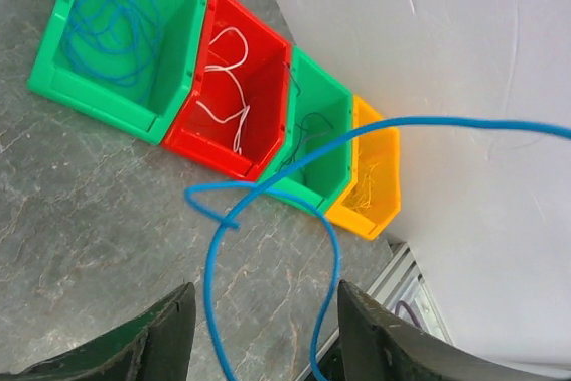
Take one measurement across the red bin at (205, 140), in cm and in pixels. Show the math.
Physical size: about 18.2 cm
Edge pixels: (213, 169), (262, 23)
Size in pixels = sqrt((262 - 213)^2 + (169 - 23)^2) = 154 px
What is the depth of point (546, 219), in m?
0.58
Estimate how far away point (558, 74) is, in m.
0.49
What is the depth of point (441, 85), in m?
0.57
